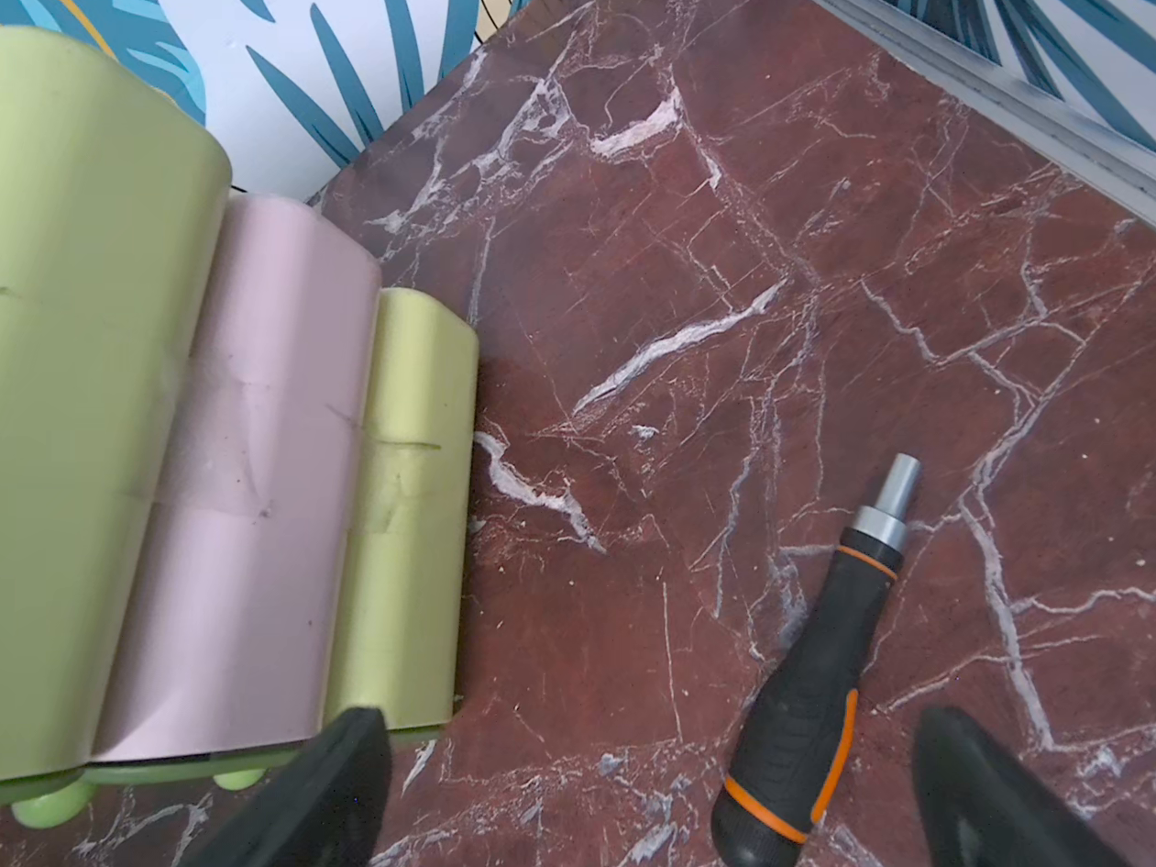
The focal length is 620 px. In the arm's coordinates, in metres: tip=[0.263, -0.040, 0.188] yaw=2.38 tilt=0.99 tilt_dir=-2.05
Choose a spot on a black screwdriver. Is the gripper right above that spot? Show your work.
Black screwdriver: at (793, 747)
Going straight down, the gripper lands at: (812, 729)
Offset right in the image ≈ -0.006 m
Offset up in the image ≈ -0.005 m
Image right, in the arm's axes = (cos(yaw), sin(yaw)) = (cos(2.38), sin(2.38)) = (-0.724, 0.690)
Image up, in the arm's axes = (-sin(yaw), cos(yaw)) = (-0.690, -0.724)
Move = offset right × image right + offset up × image up = -0.006 × (-0.724, 0.690) + (-0.005) × (-0.690, -0.724) = (0.008, -0.001) m
Goal = tip + move = (0.263, -0.040) + (0.008, -0.001) = (0.271, -0.041) m
Length of the move = √(0.008² + (-0.001)²) = 0.008 m
Lined up (within 0.02 m)? 0.008 < 0.02, so yes
